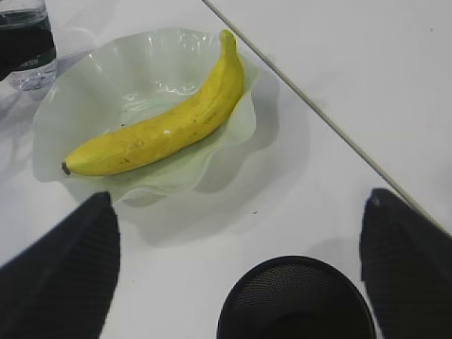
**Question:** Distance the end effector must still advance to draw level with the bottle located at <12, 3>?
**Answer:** 38.9 cm.

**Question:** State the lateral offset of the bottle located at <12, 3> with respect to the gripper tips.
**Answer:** Left by 22.3 cm.

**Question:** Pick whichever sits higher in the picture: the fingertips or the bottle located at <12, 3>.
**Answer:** The bottle located at <12, 3>.

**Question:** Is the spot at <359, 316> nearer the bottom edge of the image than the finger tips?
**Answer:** Yes.

